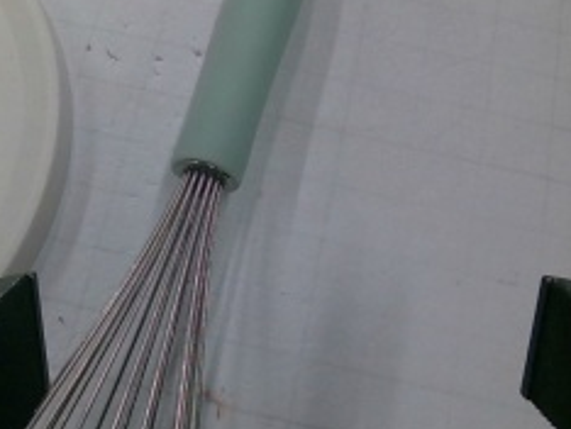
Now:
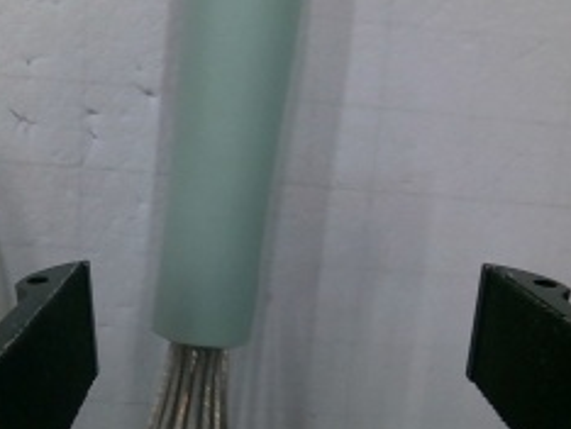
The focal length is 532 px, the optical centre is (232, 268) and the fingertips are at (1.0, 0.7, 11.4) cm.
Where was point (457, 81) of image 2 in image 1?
[407, 73]
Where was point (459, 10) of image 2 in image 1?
[409, 34]
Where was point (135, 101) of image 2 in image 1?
[188, 56]
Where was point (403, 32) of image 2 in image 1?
[371, 41]
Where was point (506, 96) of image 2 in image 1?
[442, 87]
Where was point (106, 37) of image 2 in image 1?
[177, 20]
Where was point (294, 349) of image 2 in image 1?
[274, 236]
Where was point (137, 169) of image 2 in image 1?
[181, 96]
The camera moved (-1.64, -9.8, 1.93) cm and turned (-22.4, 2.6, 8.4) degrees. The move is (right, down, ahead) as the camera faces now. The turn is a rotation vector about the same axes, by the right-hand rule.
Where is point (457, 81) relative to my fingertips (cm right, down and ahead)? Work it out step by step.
In image 1: (407, 73)
Lens distortion: small
Corrected for the turn = (407, 73) rotated by (22.4, -2.6, -8.4) degrees = (370, -245)
Disparity in y = -245 - 81 = -326 px
Pixels from centre = -245 - 268 = -513 px
Depth = (focal length · move down - pixels from centre · move ahead) / disparity = (532 · (-9.8) - (-513) · 1.93) / (-326) = (-5213.6 - (-990.09)) / (-326) = -4223.51 / (-326) = 13.0 cm
Right of the camera = (x - centre x) · depth / focal length = (457 - 232) · 13.0 / 532 = 5.5 cm
Down from the camera = (y - centre y) · depth / focal length = (81 - 268) · 13.0 / 532 = -4.6 cm
From the fingertips = (right, down, depth) - fingertips = (5.5, -4.6, 13.0) - (1.0, 0.7, 11.4) = (4.5, -5.3, 1.6) cm
Between the fingers? no
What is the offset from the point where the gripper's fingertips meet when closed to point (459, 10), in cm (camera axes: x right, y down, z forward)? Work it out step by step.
In image 1: (409, 34)
Lens distortion: small
Corrected for the turn = (409, 34) rotated by (22.4, -2.6, -8.4) degrees = (370, -312)
Disparity in y = -312 - 10 = -322 px
Pixels from centre = -312 - 268 = -580 px
Depth = (focal length · move down - pixels from centre · move ahead) / disparity = (532 · (-9.8) - (-580) · 1.93) / (-322) = (-5213.6 - (-1119.4)) / (-322) = -4094.2 / (-322) = 12.7 cm
Right of the camera = (x - centre x) · depth / focal length = (459 - 232) · 12.7 / 532 = 5.4 cm
Down from the camera = (y - centre y) · depth / focal length = (10 - 268) · 12.7 / 532 = -6.2 cm
From the fingertips = (right, down, depth) - fingertips = (5.4, -6.2, 12.7) - (1.0, 0.7, 11.4) = (4.4, -6.9, 1.3) cm
Between the fingers? no
